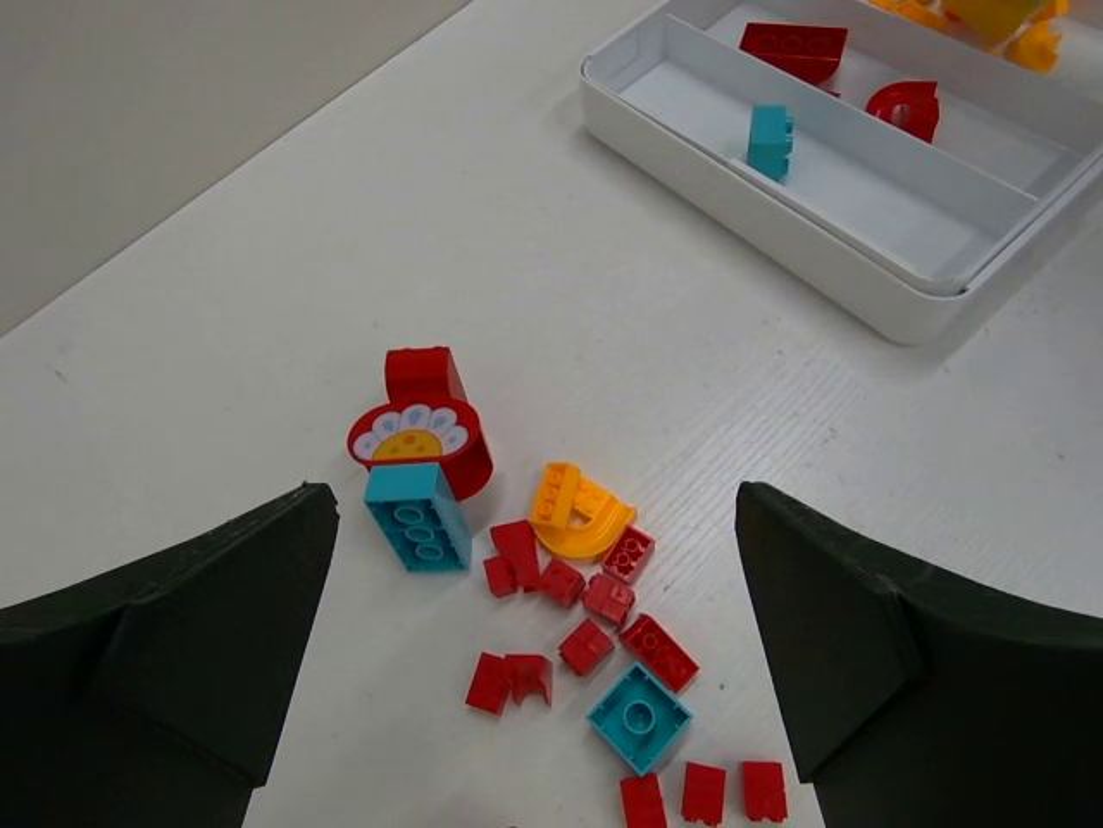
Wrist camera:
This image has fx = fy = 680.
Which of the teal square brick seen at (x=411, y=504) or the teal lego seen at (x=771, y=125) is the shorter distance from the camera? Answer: The teal square brick is nearer the lens.
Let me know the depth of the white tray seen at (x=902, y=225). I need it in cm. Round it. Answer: Approximately 37cm.
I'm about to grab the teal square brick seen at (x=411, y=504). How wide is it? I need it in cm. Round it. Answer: Approximately 4cm.
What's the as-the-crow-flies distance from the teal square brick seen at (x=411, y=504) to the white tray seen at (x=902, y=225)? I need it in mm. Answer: Best guess: 305mm.
